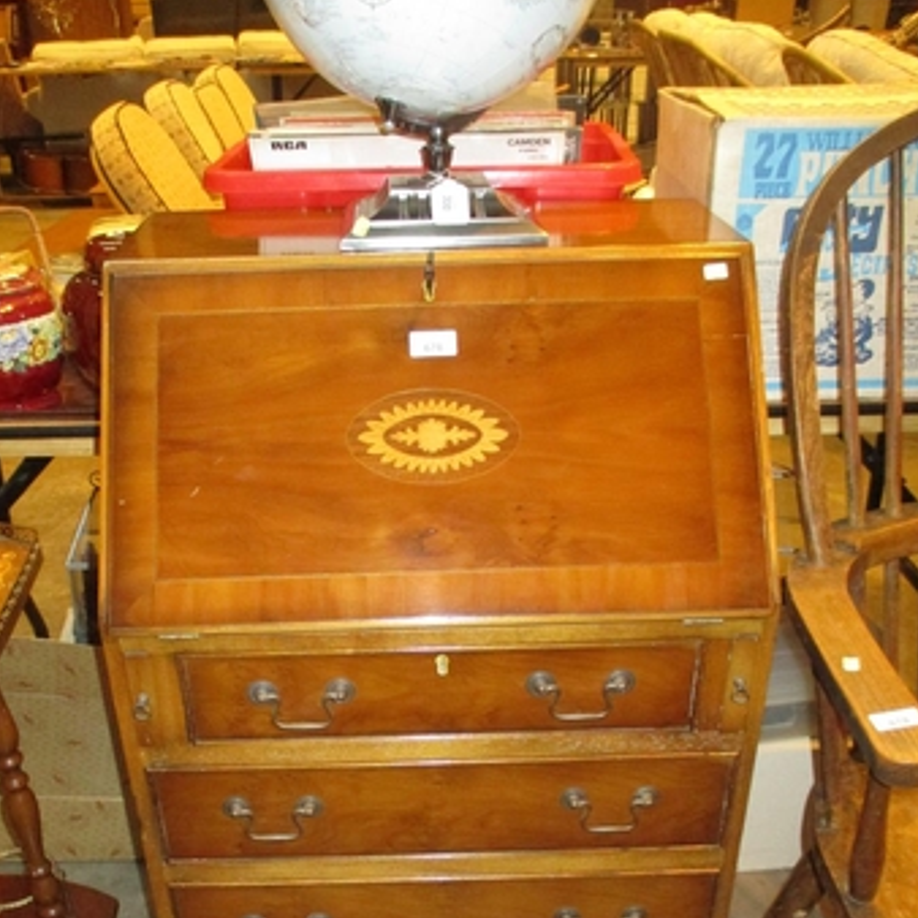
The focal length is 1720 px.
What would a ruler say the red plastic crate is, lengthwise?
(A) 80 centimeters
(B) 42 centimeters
B
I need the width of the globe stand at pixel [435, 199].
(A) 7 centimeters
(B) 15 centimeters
B
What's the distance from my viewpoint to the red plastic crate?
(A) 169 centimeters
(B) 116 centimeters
A
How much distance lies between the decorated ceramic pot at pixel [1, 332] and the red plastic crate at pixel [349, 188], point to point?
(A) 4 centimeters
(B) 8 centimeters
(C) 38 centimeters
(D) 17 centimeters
C
